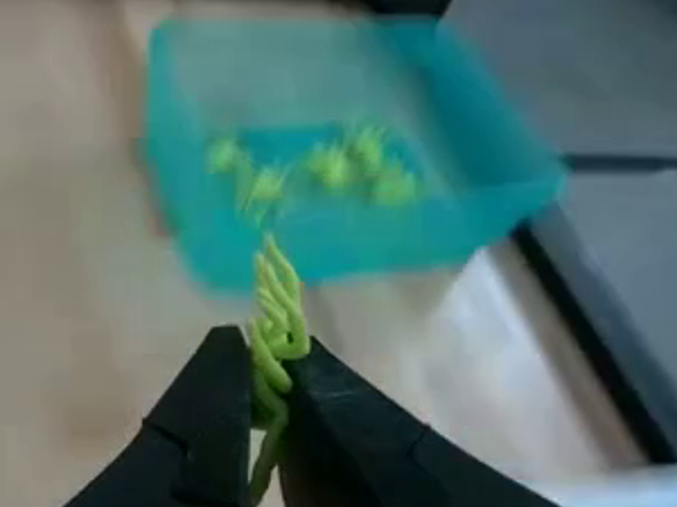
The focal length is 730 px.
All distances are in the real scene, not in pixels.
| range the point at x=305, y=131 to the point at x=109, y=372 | 0.19 metres |
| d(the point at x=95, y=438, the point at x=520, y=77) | 2.14 metres |
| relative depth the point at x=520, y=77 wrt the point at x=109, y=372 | 1.95 metres |
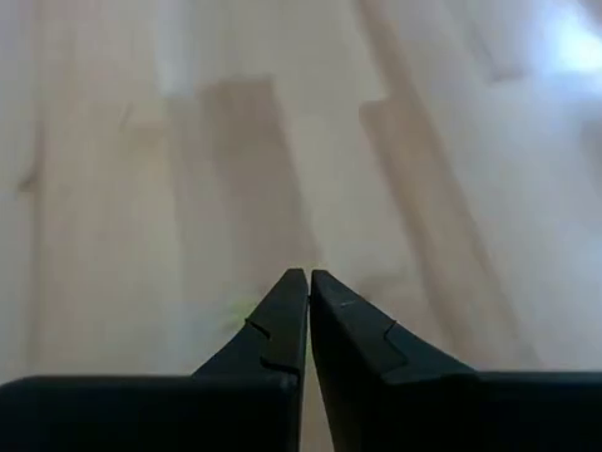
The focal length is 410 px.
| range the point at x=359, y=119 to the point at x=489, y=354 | 0.09 metres |
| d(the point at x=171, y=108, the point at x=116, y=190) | 0.04 metres |
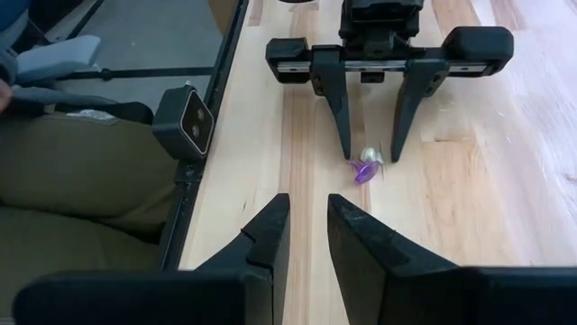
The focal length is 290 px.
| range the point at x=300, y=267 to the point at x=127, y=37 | 2.25 metres |
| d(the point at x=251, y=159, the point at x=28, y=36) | 2.44 metres |
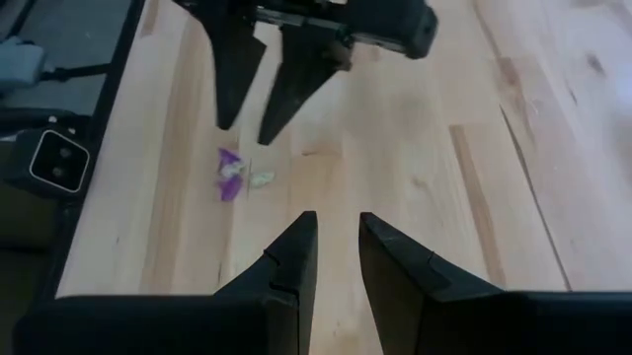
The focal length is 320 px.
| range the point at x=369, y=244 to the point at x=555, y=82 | 0.27 metres |
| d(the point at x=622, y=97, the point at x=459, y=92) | 0.12 metres |
